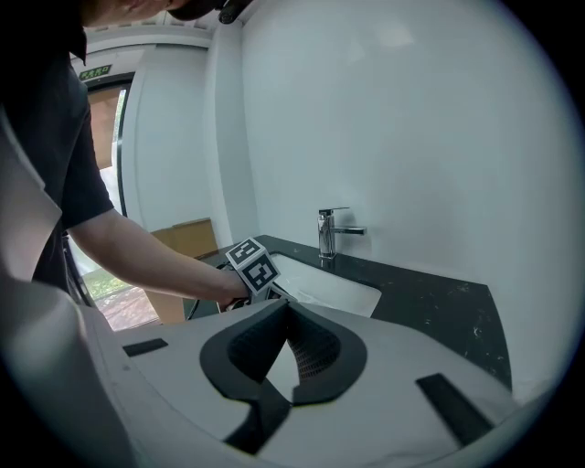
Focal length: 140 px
the spot at pixel [183, 249] distance to camera (m): 0.86
the spot at pixel [186, 228] → the spot at pixel [295, 178] length (m): 0.87
spatial distance the spot at pixel [204, 175] to the spot at pixel [183, 249] (m): 0.57
